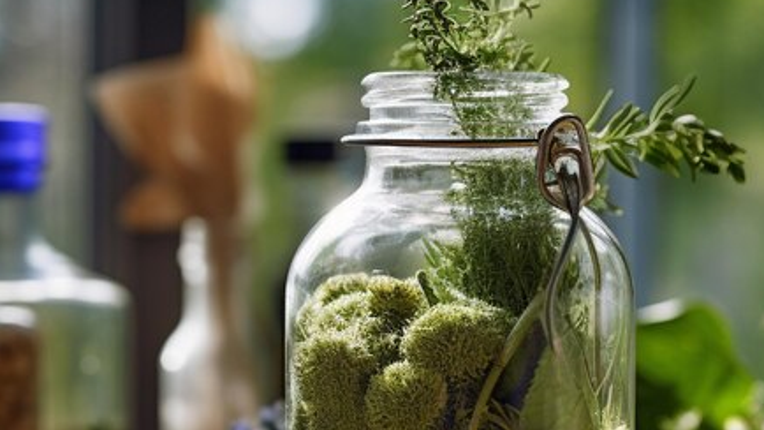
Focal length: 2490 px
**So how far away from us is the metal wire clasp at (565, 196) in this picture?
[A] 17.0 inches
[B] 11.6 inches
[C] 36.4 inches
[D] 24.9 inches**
[D] 24.9 inches

